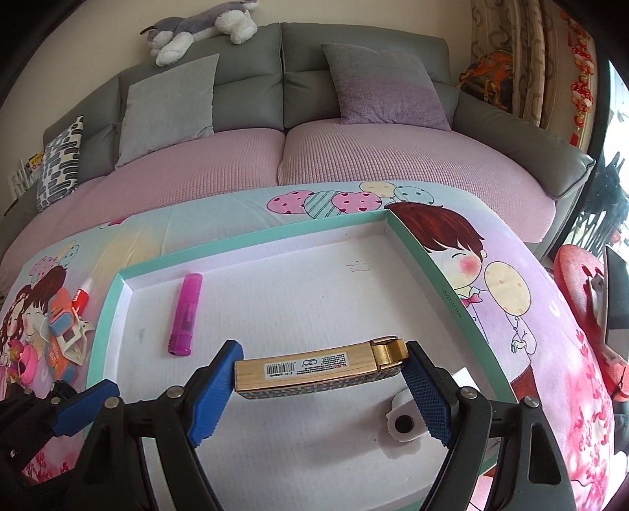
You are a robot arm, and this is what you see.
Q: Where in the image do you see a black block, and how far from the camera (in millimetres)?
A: not in frame
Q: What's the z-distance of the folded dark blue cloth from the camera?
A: can't see any folded dark blue cloth
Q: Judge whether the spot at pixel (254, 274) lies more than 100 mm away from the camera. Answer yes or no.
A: yes
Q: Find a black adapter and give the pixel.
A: not in the image
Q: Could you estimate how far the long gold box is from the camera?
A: 100 mm
